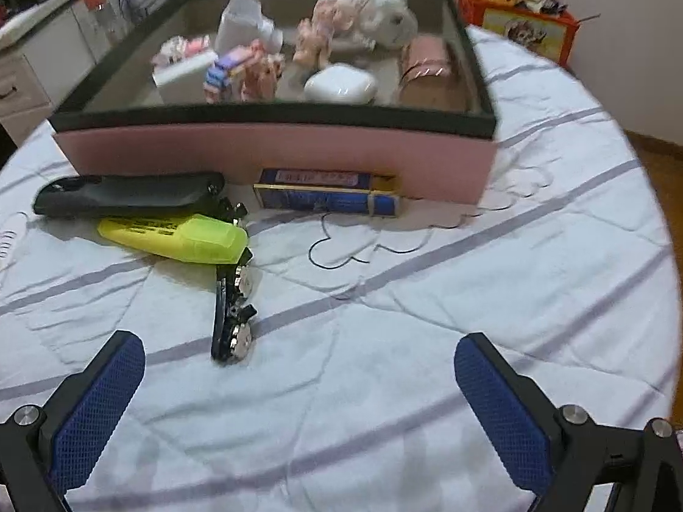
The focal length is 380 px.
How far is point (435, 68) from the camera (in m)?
0.202
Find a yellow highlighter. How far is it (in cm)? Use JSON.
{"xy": [197, 240], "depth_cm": 18.0}
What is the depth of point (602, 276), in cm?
15.5
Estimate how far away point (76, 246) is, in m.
0.214
